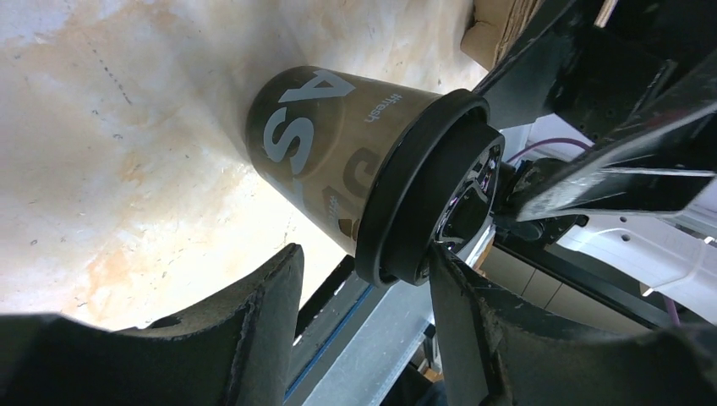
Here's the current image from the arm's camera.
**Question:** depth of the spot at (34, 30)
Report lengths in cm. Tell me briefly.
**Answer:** Measured from the camera, the spot at (34, 30) is 10.7 centimetres away.

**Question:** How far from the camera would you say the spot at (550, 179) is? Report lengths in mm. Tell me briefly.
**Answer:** The range from the camera to the spot at (550, 179) is 143 millimetres.

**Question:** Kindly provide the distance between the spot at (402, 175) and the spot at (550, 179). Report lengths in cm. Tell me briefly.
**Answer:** The real-world distance between the spot at (402, 175) and the spot at (550, 179) is approximately 6.6 centimetres.

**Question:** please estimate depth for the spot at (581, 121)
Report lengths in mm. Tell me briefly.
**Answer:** The camera is separated from the spot at (581, 121) by 202 millimetres.

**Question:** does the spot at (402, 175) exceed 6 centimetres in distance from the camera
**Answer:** Yes.

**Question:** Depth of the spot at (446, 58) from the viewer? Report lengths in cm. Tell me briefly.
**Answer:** In camera coordinates, the spot at (446, 58) has a depth of 32.3 centimetres.

